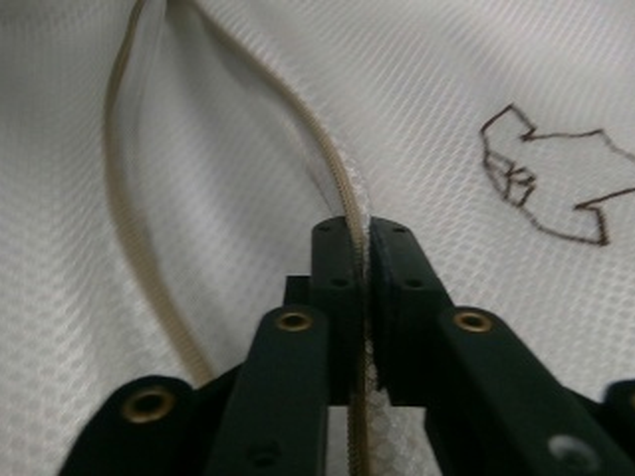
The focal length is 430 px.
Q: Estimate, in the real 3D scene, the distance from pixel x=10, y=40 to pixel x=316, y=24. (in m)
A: About 0.119 m.
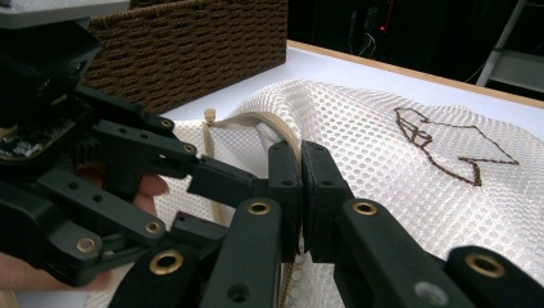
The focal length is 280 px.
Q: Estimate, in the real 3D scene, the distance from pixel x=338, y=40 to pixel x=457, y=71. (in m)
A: About 0.655 m.
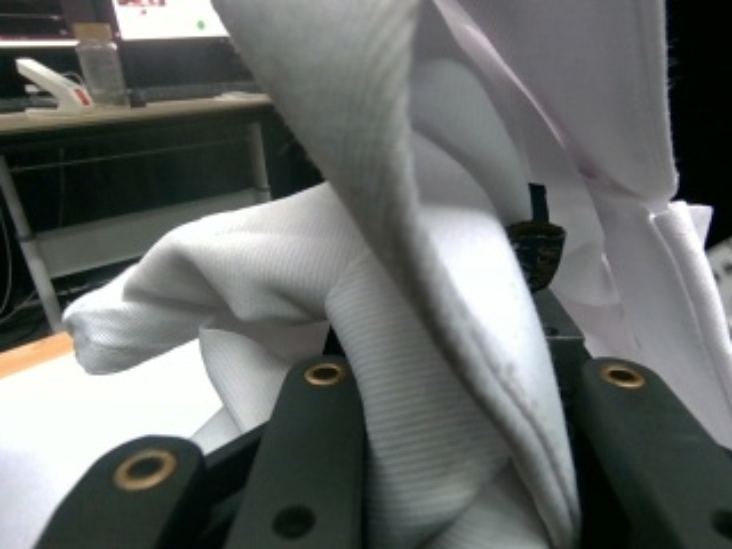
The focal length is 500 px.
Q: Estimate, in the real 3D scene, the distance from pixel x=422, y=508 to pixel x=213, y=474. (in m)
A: About 0.028 m.
